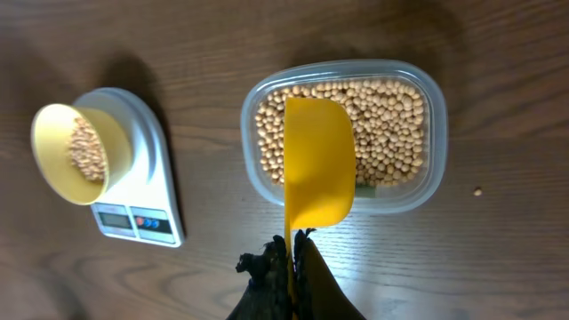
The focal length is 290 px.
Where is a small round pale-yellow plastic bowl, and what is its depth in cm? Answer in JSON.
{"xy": [80, 191], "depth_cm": 35.5}
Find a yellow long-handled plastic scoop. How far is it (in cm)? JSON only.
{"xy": [326, 161], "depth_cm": 9.4}
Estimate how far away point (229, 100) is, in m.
0.33
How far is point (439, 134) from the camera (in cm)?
20.2
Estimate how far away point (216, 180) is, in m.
0.37
